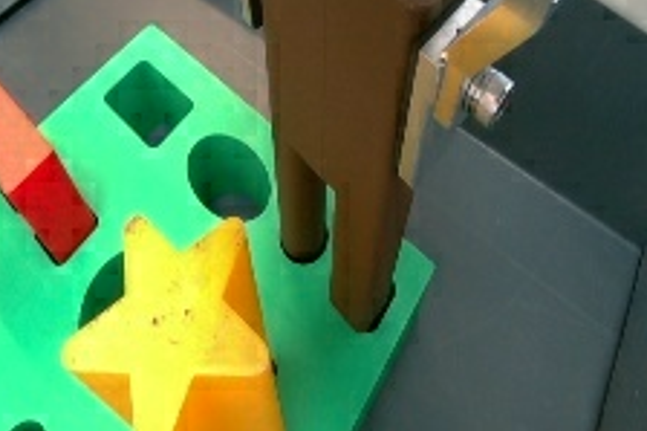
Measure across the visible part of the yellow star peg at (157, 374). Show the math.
Actual span ≈ 4.9 cm
Endpoints: (90, 388), (268, 352)
Span in pixels = √((268 − 90)² + (388 − 352)²) = 182 px
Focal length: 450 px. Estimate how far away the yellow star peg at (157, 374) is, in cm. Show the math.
Depth = focal length × actual span ÷ span in pixels = 450 × 4.9 ÷ 182 = 12.1 cm
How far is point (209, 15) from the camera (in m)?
0.40
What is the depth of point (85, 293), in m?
0.23
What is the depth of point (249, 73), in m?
0.36
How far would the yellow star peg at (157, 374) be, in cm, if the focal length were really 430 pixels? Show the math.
Depth = focal length × actual span ÷ span in pixels = 430 × 4.9 ÷ 182 = 11.6 cm
